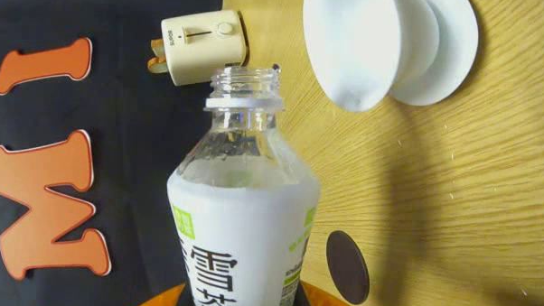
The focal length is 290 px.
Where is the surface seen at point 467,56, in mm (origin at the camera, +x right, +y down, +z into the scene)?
(84, -47, 96)

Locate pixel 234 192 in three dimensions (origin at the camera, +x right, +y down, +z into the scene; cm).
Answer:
(-1.1, 1.3, 8.2)

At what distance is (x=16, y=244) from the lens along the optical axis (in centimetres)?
43.6

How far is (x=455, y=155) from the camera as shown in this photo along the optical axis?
4.84 inches

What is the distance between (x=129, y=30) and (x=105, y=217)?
0.474 m

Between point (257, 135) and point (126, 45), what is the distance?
60.8cm

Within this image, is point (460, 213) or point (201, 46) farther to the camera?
point (201, 46)

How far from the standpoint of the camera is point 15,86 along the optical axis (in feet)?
1.563

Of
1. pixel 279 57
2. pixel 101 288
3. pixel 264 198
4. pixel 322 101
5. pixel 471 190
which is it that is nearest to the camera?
pixel 264 198

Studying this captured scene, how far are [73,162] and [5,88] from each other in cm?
31.4

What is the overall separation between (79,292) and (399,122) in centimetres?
68.9

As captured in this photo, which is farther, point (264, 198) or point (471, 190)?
point (471, 190)

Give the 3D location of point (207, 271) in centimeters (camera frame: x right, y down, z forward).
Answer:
(-2.2, 4.7, 9.1)

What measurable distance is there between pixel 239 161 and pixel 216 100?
0.026 meters

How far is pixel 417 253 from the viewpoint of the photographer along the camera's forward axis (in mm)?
148

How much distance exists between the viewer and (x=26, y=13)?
17.31 inches

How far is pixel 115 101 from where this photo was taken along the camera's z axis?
54.9 centimetres

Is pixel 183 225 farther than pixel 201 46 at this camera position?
No

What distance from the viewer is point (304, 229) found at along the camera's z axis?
96 millimetres

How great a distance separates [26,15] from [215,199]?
0.800m

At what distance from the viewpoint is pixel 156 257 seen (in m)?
0.526

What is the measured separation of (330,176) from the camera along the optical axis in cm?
27.0

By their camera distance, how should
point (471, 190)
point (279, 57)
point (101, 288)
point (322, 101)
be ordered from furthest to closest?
point (101, 288)
point (279, 57)
point (322, 101)
point (471, 190)
